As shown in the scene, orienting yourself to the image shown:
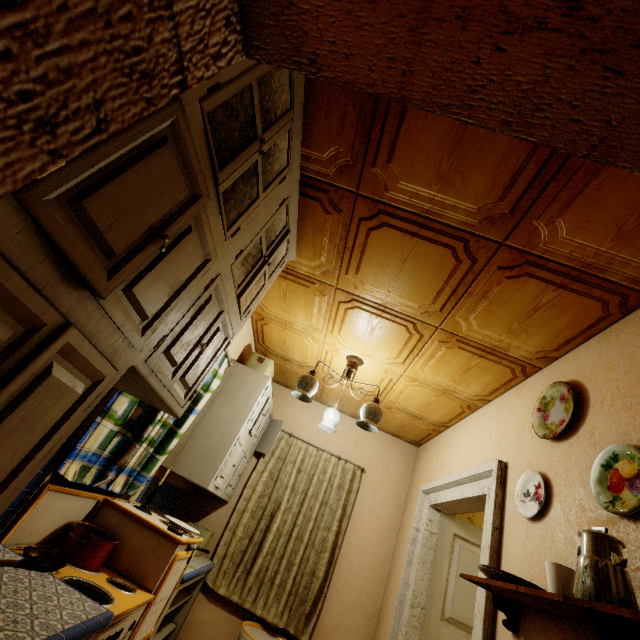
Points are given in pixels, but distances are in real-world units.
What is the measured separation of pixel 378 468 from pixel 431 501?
1.02m

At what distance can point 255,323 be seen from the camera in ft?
11.5

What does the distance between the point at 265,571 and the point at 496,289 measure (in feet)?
11.8

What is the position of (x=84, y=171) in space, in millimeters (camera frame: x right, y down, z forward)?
(-497, -313, 675)

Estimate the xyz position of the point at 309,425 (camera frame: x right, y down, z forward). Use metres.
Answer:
(-0.14, 1.44, 4.38)

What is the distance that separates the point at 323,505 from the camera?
379cm

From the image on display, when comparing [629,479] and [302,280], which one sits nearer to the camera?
[629,479]

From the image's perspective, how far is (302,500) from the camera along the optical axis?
12.4ft

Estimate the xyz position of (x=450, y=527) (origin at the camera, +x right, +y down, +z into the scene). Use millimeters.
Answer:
(1272, 2023, 3119)

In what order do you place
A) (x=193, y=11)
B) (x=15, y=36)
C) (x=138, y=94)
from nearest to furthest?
1. (x=15, y=36)
2. (x=138, y=94)
3. (x=193, y=11)

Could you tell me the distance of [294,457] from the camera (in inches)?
158

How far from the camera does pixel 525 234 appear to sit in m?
1.62

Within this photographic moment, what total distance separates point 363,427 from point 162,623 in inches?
98.7

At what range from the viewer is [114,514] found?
2012mm

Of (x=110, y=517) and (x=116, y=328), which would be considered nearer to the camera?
(x=116, y=328)

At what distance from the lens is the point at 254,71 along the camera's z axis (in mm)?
1085

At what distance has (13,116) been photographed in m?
0.40

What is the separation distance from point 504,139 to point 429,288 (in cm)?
96

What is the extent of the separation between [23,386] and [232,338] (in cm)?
111

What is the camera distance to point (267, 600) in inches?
128

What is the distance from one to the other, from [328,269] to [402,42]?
5.84 ft

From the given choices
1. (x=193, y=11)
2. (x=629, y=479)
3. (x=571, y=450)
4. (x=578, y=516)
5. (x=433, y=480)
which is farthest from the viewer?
(x=433, y=480)

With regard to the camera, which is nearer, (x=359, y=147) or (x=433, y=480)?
(x=359, y=147)
